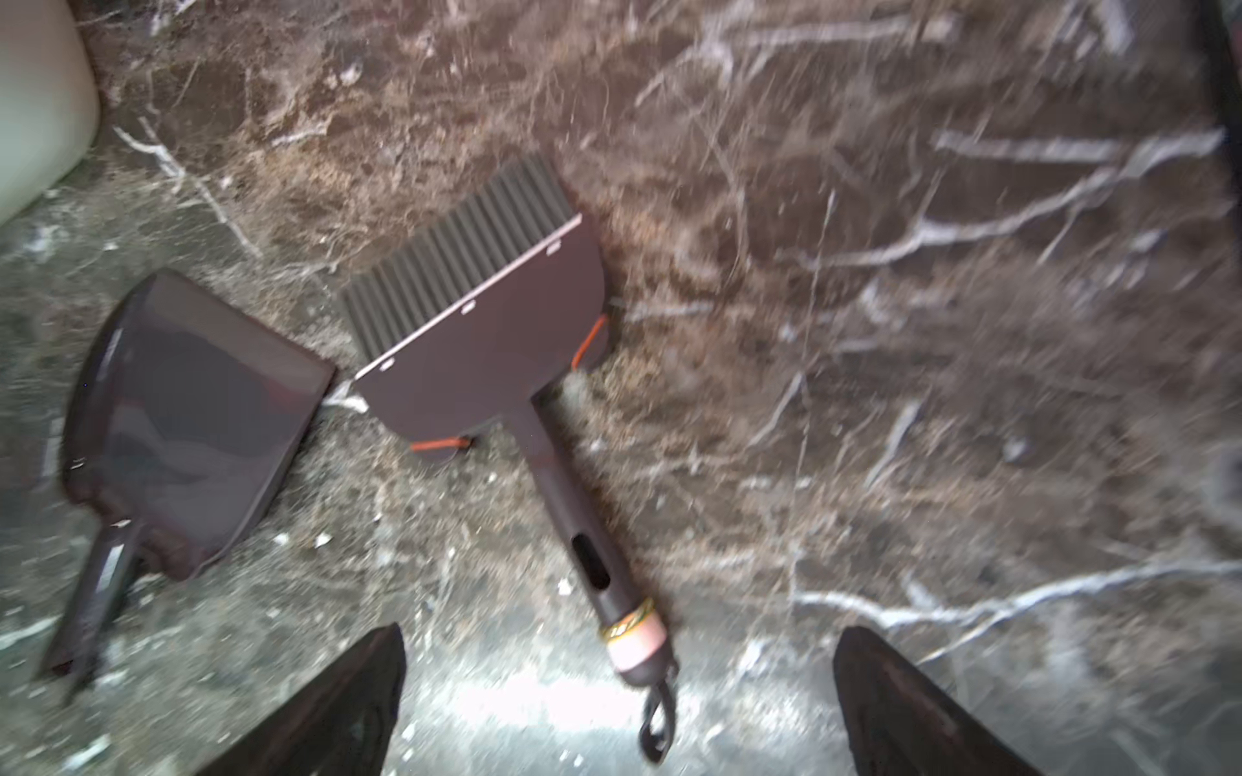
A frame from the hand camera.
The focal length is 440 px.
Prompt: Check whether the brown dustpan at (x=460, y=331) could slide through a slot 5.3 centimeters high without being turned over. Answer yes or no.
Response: Yes.

